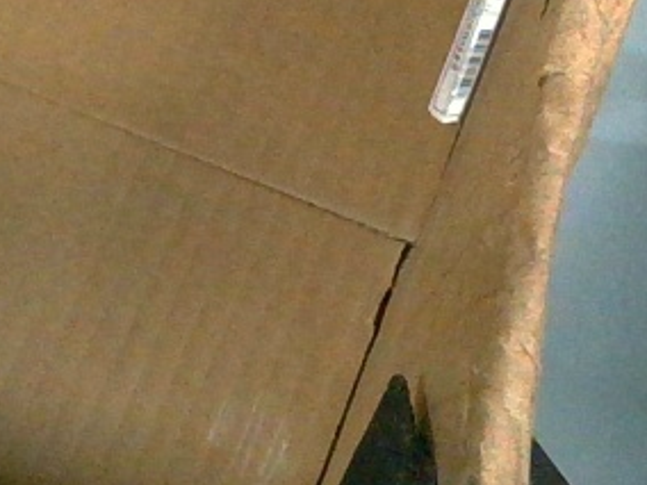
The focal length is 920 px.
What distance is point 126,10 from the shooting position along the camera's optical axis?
11.07 inches

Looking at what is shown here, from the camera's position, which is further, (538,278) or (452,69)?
(452,69)

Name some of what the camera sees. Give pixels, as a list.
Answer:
- white barcode label (474, 33)

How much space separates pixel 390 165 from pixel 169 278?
72 mm

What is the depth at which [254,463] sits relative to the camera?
23.9cm

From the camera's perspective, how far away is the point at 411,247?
0.253 meters

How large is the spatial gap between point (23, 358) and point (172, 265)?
0.045 m

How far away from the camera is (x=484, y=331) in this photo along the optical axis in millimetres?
75

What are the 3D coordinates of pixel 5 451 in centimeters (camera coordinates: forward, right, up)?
(23.8, -8.1, -5.3)

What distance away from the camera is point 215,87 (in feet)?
0.900

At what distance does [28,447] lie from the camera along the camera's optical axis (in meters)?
0.239

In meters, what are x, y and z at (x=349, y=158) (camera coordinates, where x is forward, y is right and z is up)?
(0.269, 0.008, 0.025)

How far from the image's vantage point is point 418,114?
27.4 cm

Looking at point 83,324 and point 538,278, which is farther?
point 83,324

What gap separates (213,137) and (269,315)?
5.6 centimetres

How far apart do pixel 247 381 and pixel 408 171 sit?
7.6 cm

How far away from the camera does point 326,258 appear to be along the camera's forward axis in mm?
259
